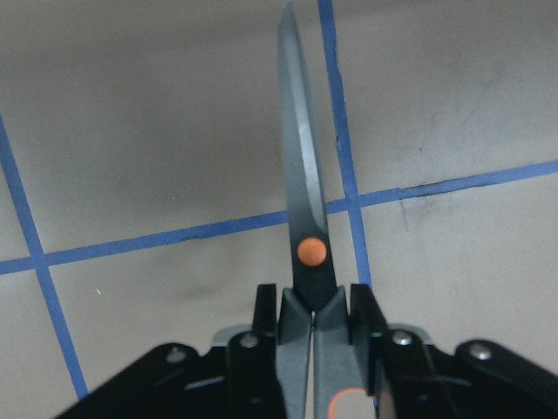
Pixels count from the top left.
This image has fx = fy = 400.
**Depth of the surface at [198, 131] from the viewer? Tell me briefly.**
The estimated depth of the surface at [198, 131] from the camera is 29.2 centimetres.

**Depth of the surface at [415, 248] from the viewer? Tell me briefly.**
The estimated depth of the surface at [415, 248] from the camera is 31.9 centimetres.

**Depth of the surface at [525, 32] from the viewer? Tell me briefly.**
The estimated depth of the surface at [525, 32] from the camera is 30.5 centimetres.

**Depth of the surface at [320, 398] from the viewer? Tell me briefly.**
The estimated depth of the surface at [320, 398] from the camera is 14.3 centimetres.

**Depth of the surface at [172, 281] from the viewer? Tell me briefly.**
The estimated depth of the surface at [172, 281] from the camera is 30.4 centimetres.

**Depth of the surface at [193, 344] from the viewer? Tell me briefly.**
The estimated depth of the surface at [193, 344] from the camera is 31.3 centimetres.

